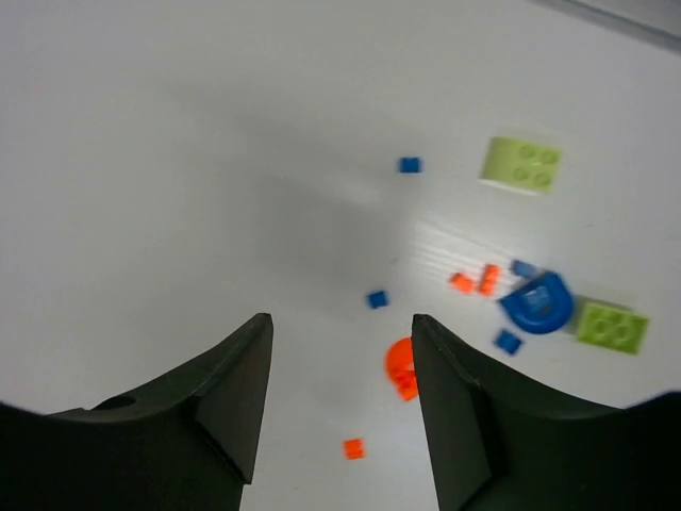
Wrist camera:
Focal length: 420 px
Query: If the yellow-green lego at (x=524, y=165) had to be moved to sit on the centre marker, should it go left or right?
Result: left
Query: Cutting the print down the middle and keeping only the left piece, would you still have most of the small blue brick at (x=507, y=341)?
Result: no
